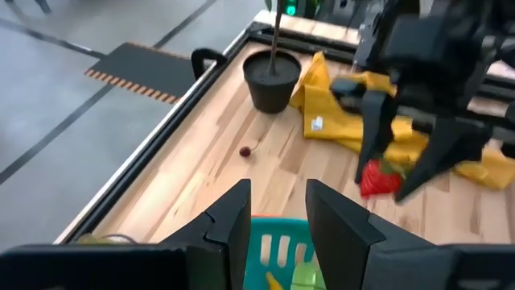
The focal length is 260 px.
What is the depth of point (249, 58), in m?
0.562
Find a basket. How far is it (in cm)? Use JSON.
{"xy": [282, 248], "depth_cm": 41.0}
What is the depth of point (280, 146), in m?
0.536
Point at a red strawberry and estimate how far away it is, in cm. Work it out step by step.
Location: (381, 180)
Edges: (362, 179), (402, 179)
Span in pixels = 402 − 362 = 40 px
True span ≈ 3.3 cm
Distance from the camera = focal length × true span / span in pixels = 260 × 3.3 / 40 = 21.4 cm
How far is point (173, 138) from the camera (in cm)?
54.6
